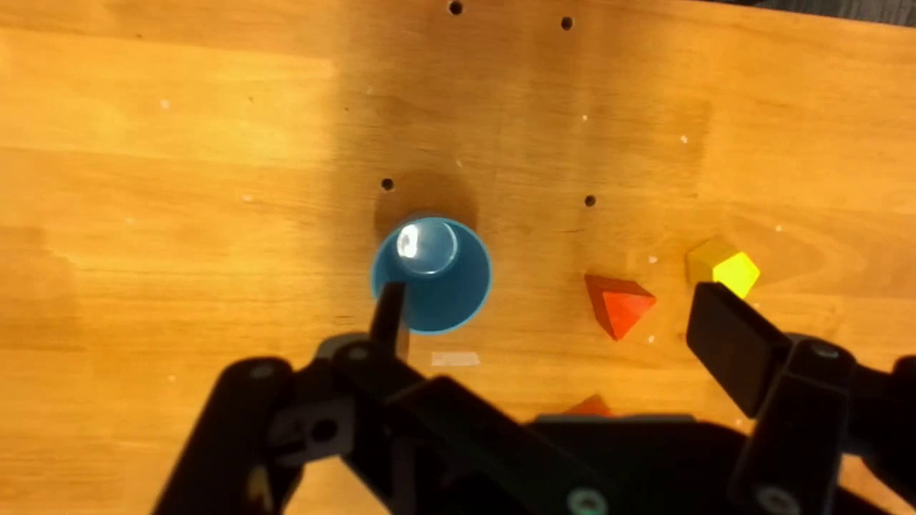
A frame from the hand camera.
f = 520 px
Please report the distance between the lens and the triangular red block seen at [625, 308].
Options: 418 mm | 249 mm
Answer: 418 mm
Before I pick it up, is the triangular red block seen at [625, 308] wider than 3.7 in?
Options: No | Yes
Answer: No
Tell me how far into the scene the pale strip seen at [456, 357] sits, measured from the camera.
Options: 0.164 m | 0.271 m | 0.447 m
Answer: 0.447 m
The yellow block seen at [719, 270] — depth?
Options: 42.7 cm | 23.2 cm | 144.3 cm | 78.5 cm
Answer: 42.7 cm
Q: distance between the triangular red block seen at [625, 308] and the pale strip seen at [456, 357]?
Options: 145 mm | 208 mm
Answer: 145 mm
